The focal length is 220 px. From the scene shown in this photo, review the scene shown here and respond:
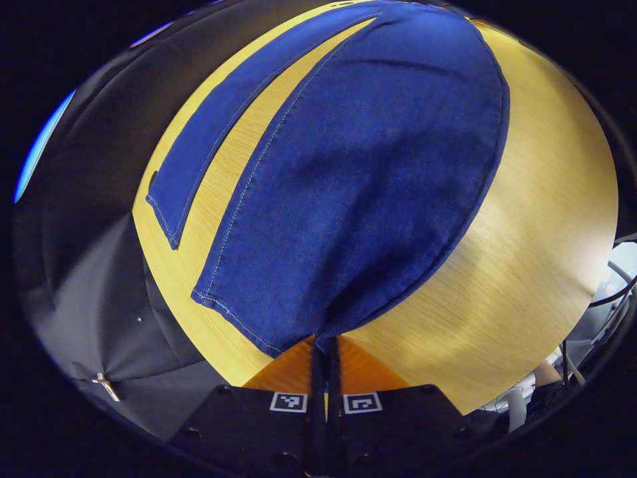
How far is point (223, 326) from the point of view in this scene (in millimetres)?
197

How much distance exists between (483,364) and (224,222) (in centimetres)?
25.4

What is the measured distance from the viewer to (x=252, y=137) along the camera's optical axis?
0.197m

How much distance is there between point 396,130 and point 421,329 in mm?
149

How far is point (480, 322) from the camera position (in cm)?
9.3

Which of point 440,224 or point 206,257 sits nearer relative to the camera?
point 440,224

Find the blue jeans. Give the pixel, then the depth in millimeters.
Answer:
[357,178], 132 millimeters

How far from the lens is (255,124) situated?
0.199 metres

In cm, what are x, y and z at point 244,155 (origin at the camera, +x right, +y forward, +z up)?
(-7.9, 19.9, 9.9)

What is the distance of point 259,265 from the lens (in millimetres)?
166

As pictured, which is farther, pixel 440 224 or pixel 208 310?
pixel 208 310

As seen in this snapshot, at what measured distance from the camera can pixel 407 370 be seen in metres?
0.110

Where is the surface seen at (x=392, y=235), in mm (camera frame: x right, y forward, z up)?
(43, 119, 3)

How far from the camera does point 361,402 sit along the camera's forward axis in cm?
5.3

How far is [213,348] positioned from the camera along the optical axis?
20.7 centimetres

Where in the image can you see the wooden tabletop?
[529, 226]

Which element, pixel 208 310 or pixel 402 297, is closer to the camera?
pixel 402 297

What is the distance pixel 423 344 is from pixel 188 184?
0.333 meters

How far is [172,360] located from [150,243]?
349mm
